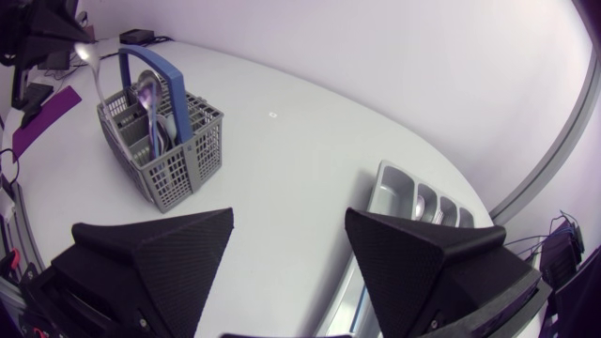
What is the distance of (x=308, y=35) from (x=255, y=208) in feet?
1.910

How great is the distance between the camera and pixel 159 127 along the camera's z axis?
0.250m

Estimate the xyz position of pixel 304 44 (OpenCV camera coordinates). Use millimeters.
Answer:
(43, -386, 652)

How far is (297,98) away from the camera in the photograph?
2.005 feet

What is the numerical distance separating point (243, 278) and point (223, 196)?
140mm

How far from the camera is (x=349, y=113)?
0.619 metres

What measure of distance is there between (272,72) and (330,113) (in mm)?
271

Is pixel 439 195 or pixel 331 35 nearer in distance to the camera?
pixel 439 195

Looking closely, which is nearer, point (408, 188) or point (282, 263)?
point (282, 263)

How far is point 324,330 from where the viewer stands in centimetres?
19.4

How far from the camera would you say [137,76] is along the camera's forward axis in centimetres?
55.4

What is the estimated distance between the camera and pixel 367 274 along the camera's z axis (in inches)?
3.07

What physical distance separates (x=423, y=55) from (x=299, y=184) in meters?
0.544

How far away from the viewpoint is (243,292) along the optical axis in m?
0.242

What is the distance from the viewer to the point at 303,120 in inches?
21.18

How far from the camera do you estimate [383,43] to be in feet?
1.792

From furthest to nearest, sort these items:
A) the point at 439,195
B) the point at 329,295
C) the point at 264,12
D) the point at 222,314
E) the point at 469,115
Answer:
the point at 264,12, the point at 469,115, the point at 439,195, the point at 329,295, the point at 222,314

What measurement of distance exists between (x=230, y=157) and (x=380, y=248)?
368mm

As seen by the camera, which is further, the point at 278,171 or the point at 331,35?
the point at 331,35

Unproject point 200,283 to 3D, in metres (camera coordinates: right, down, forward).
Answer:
(-0.036, 0.050, 0.069)

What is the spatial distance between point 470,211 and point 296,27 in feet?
2.429

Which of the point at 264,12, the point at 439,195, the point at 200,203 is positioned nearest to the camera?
the point at 200,203

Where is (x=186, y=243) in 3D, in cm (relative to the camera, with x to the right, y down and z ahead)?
(-3.5, 2.8, 6.1)
